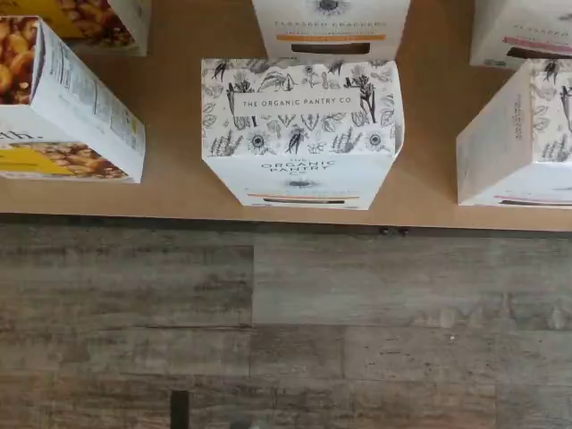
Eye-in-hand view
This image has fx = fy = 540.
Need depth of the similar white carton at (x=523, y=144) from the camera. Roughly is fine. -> 34 cm.
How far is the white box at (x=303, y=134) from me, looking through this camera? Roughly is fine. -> 33 cm.
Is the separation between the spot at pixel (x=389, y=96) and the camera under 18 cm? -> No.
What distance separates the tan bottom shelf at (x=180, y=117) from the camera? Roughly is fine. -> 52 cm.
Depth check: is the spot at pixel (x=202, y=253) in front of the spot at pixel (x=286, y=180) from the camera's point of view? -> No.
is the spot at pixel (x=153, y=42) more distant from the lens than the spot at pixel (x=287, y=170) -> Yes.
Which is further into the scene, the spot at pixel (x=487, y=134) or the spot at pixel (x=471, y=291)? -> The spot at pixel (x=471, y=291).
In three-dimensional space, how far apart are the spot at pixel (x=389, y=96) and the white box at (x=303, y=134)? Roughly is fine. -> 6 cm.
